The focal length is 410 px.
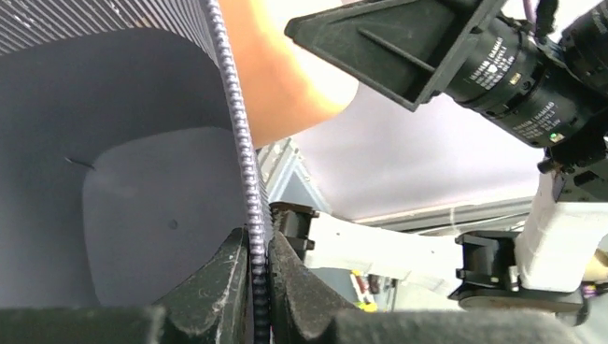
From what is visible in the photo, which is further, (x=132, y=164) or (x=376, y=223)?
(x=376, y=223)

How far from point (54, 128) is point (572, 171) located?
1.184ft

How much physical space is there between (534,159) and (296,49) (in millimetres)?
503

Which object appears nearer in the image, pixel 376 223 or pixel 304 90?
pixel 304 90

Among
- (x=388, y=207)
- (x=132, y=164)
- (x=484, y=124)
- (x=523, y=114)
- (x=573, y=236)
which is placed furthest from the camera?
(x=388, y=207)

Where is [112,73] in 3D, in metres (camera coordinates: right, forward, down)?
(-0.109, 0.220, -0.056)

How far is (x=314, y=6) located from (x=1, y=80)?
1.114ft

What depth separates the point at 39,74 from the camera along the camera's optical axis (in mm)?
216

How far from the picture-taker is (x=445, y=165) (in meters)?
0.763

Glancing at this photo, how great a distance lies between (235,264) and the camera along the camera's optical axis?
0.341 feet

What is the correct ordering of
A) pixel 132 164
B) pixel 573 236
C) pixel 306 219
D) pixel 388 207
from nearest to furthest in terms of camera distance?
1. pixel 132 164
2. pixel 573 236
3. pixel 306 219
4. pixel 388 207

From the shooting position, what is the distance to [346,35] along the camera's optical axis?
23.3 cm

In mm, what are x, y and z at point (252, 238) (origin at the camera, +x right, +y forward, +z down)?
(-16, 120, 20)

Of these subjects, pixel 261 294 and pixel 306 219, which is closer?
pixel 261 294

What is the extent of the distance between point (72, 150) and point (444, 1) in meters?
0.239

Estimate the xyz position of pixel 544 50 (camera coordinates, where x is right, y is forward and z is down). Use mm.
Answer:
(156, 280, -79)

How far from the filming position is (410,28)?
23.3cm

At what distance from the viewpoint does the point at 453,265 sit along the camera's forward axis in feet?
1.706

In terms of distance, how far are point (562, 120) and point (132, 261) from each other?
0.301 meters

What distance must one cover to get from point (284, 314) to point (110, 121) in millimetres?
215

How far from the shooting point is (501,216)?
77.6cm

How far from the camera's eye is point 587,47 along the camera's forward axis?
0.263 metres

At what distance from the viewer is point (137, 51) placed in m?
0.211
